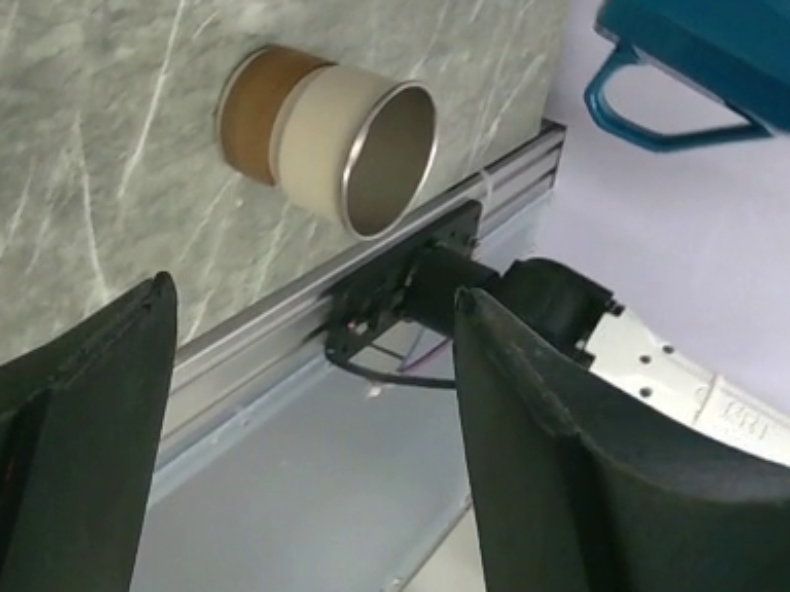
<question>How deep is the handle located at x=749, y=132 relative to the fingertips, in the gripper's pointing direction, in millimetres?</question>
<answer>approximately 140 mm</answer>
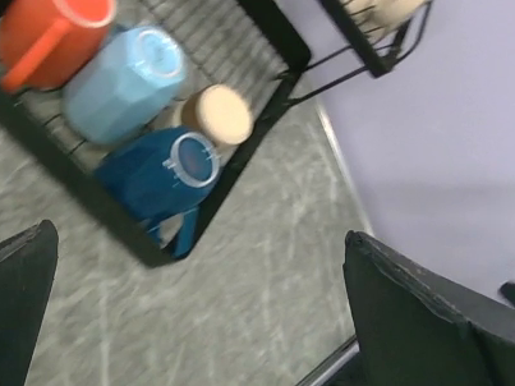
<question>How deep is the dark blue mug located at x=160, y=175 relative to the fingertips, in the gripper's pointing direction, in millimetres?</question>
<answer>approximately 184 mm</answer>
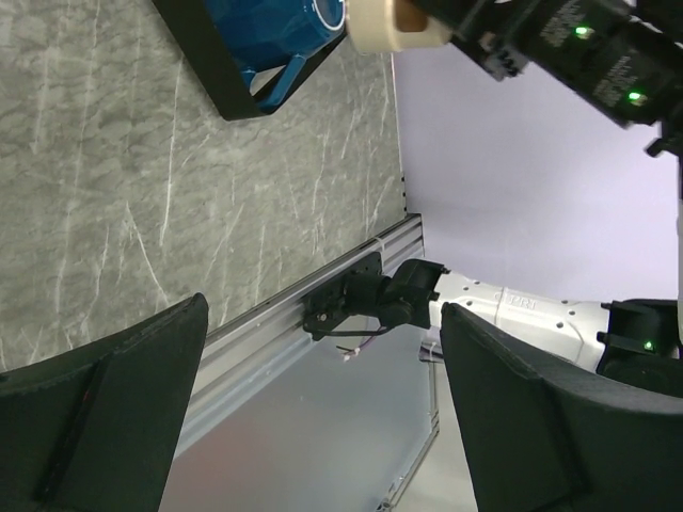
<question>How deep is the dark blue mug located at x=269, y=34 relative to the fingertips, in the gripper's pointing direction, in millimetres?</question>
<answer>approximately 255 mm</answer>
